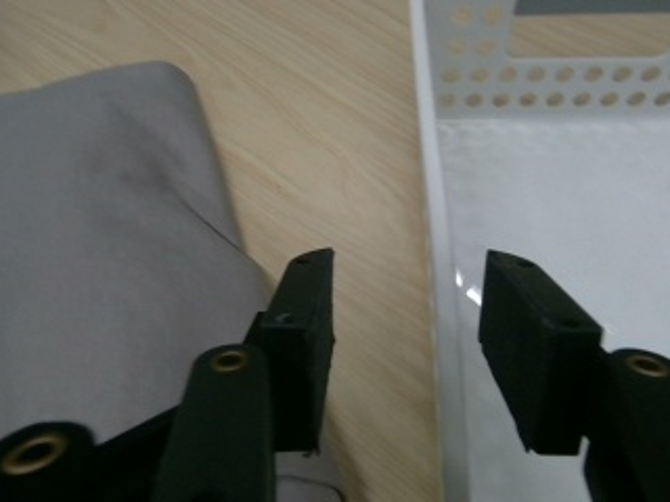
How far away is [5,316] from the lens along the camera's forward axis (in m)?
0.175

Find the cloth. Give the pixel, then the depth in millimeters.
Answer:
[55, 241], 183 millimeters

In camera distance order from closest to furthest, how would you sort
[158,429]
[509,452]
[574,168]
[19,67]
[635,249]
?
[158,429]
[509,452]
[635,249]
[574,168]
[19,67]

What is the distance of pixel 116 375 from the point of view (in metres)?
0.157

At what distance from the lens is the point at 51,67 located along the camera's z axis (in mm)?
291

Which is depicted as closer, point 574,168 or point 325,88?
point 574,168

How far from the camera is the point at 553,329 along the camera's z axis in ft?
0.227

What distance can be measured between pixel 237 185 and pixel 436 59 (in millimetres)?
115

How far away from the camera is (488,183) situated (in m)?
0.222

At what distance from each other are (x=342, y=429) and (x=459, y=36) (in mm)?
176

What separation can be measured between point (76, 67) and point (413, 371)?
0.892ft

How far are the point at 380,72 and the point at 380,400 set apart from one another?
18.6 centimetres

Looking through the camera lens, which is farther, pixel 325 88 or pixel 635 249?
pixel 325 88

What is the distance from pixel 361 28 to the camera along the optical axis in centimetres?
28.5

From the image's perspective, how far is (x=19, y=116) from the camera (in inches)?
9.19

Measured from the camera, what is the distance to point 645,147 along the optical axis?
8.81 inches

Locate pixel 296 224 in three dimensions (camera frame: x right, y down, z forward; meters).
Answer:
(-0.018, -0.013, 0.221)

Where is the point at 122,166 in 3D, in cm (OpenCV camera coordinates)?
(-9.5, -3.8, 21.0)
